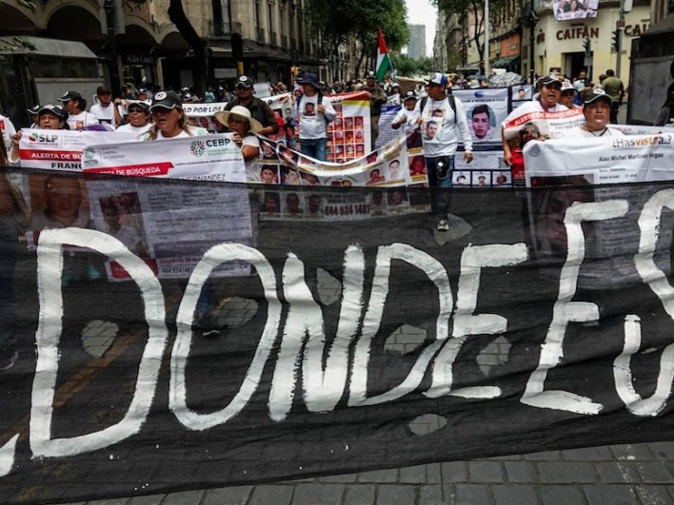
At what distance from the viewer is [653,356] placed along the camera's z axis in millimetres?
3203

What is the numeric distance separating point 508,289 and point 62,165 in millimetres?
3617

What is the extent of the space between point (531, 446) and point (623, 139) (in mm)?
2161

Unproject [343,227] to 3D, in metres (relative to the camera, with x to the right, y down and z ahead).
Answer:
(0.03, -0.11, 3.08)

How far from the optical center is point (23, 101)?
17545mm

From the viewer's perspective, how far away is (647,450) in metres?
3.32

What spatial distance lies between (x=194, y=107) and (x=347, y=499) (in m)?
9.62

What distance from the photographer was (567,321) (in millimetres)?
3160

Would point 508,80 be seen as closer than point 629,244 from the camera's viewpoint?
No

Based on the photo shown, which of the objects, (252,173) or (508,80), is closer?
(252,173)

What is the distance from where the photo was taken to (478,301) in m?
3.13

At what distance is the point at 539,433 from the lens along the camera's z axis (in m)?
3.20

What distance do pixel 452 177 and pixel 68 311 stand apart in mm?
6380

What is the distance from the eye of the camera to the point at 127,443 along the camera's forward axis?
313cm

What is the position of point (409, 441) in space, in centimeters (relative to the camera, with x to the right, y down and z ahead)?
(35, 90, 318)

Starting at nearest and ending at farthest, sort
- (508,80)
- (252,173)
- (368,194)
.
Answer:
(368,194) → (252,173) → (508,80)

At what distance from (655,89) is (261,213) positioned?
17082 millimetres

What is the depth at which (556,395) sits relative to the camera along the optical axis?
321 cm

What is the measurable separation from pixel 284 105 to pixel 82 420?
9326 mm

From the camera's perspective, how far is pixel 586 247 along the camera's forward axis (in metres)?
3.12

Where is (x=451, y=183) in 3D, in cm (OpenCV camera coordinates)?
(149, -90, 862)

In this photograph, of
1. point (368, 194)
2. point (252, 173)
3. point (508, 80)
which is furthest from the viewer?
point (508, 80)

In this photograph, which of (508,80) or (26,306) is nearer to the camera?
(26,306)
